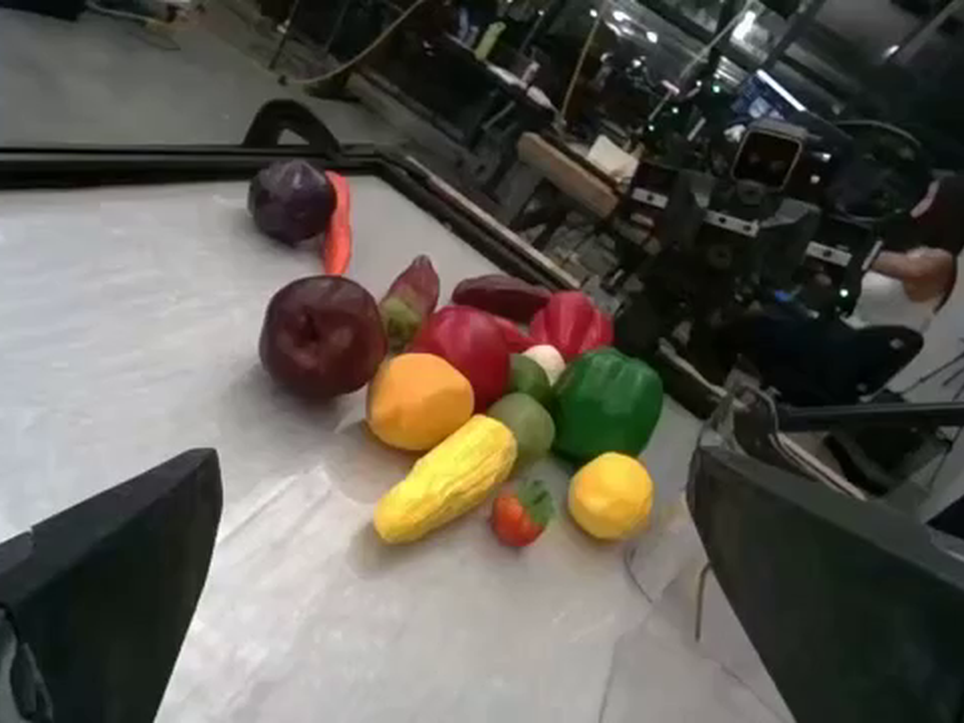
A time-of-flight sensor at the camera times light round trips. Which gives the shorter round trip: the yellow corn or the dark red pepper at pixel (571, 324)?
the yellow corn
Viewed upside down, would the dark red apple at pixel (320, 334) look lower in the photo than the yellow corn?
yes
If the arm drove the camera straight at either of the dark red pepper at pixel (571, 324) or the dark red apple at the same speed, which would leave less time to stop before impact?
the dark red apple
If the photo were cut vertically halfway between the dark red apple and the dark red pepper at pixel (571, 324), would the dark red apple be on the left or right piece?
left
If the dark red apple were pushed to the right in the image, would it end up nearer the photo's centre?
yes
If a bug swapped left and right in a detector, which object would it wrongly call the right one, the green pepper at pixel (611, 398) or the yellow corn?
the yellow corn
